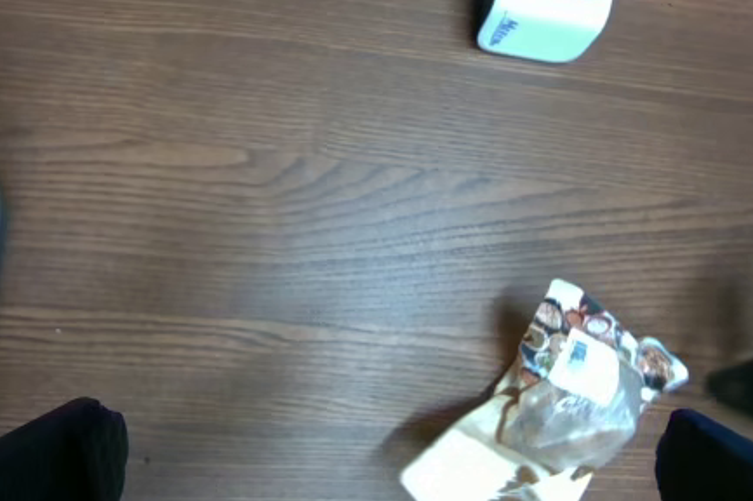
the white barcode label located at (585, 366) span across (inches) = 1.7
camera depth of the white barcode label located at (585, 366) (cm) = 38.5
